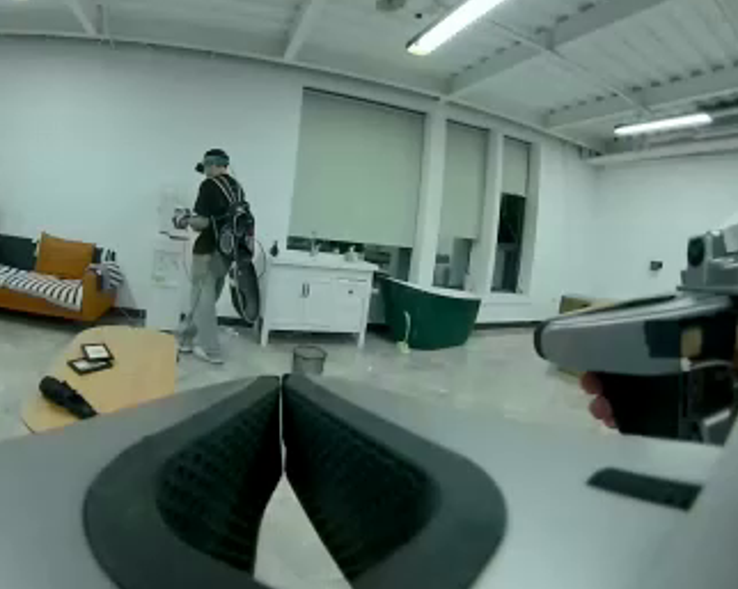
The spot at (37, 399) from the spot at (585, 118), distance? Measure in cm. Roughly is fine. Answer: Somewhere around 557 centimetres.
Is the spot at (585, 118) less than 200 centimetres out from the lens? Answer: No
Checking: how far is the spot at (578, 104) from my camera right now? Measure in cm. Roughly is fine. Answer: Looks like 393 centimetres.
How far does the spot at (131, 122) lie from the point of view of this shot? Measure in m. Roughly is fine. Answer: That's 2.44 metres.
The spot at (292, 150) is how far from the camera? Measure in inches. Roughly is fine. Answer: Roughly 126 inches from the viewpoint.
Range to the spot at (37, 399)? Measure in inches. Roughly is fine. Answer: The depth is 32 inches.
